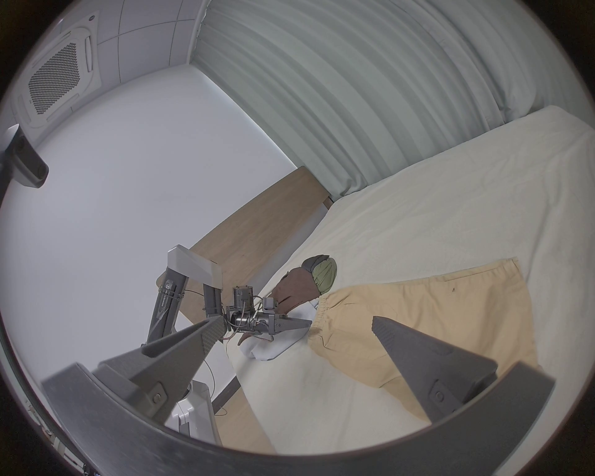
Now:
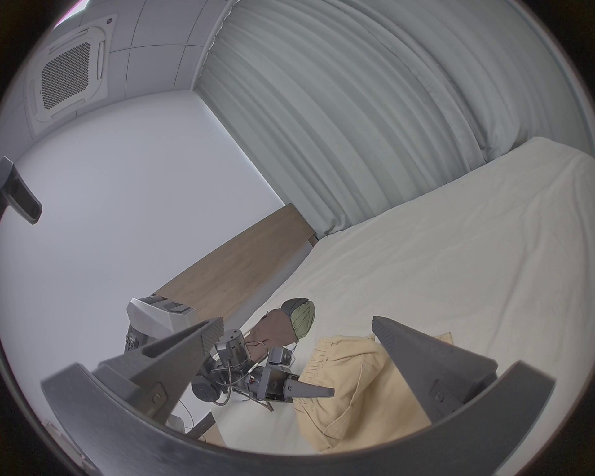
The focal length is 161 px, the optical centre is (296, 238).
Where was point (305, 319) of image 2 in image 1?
[327, 274]
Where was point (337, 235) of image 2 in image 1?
[353, 196]
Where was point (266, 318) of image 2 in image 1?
[287, 277]
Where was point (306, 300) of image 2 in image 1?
[327, 257]
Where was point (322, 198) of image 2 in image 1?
[336, 158]
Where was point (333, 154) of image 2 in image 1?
[345, 111]
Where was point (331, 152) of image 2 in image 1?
[343, 109]
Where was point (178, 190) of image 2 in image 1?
[188, 161]
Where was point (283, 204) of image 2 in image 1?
[295, 166]
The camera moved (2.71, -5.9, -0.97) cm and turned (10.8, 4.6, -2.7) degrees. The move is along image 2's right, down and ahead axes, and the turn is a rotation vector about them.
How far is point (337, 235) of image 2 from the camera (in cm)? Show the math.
In image 1: (353, 196)
Lens distortion: small
With the camera's turn undone = (353, 196) rotated by (-10.8, -4.6, 2.7) degrees = (339, 230)
Shift in y = 230 - 235 = -5 px, too small to triangulate
Depth by eye: about 134.7 cm
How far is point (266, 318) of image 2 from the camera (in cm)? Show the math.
In image 1: (287, 277)
Lens distortion: small
With the camera's turn undone = (287, 277) rotated by (-10.8, -4.6, 2.7) degrees = (270, 311)
Shift in y = 311 - 318 = -7 px, too small to triangulate
Depth by eye: about 69.9 cm
